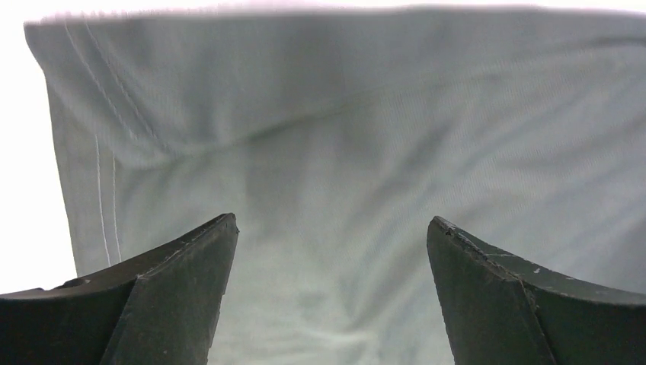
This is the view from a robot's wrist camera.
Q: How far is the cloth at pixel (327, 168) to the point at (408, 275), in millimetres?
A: 100 millimetres
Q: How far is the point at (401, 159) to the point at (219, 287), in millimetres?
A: 109 millimetres
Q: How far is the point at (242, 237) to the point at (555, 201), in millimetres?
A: 198 millimetres
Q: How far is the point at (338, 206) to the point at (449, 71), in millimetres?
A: 89 millimetres
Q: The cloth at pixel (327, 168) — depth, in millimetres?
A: 172 millimetres
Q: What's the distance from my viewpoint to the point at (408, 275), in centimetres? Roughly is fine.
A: 22 centimetres
